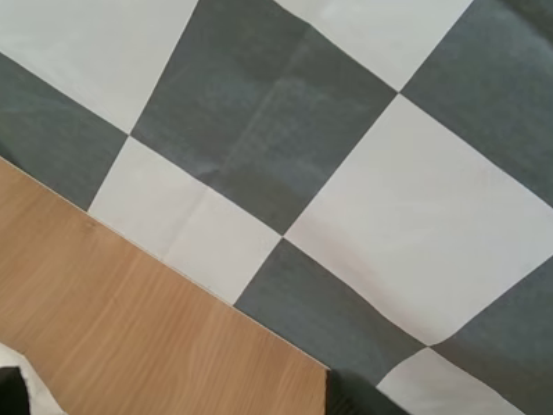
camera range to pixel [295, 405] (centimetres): 45.5
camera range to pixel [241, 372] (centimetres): 44.9
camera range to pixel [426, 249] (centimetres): 42.0
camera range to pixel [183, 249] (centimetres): 47.8
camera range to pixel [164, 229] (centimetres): 47.3
